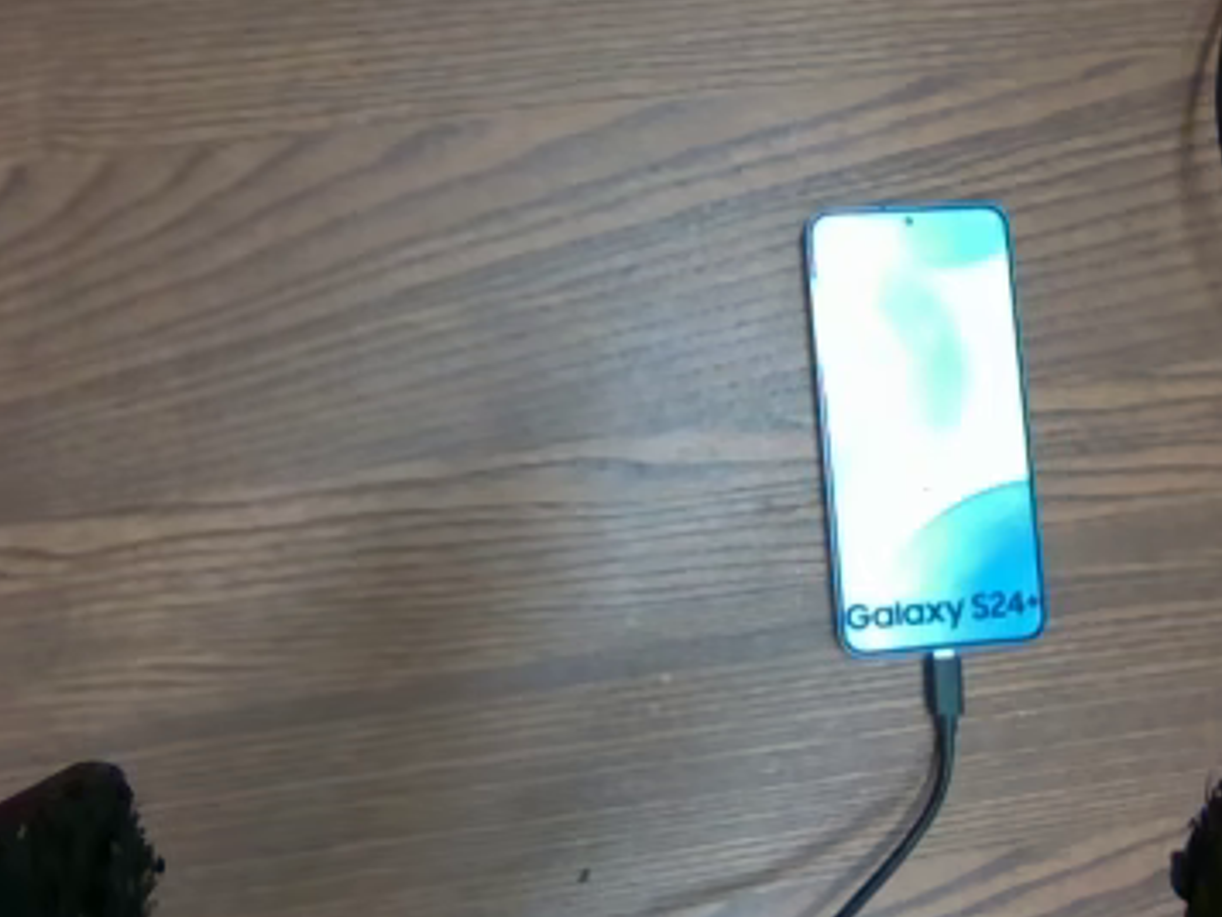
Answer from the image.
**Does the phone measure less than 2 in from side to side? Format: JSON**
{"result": false}

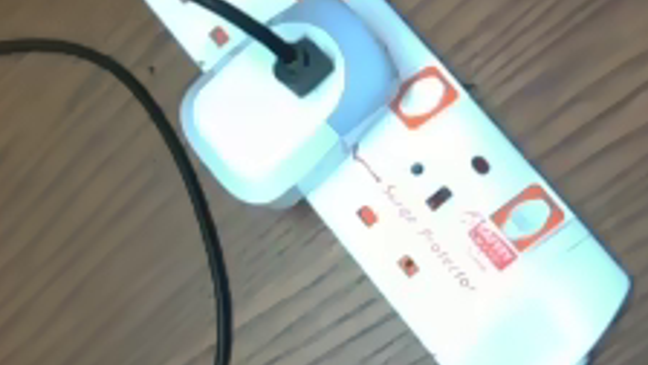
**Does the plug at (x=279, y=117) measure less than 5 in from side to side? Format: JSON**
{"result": true}

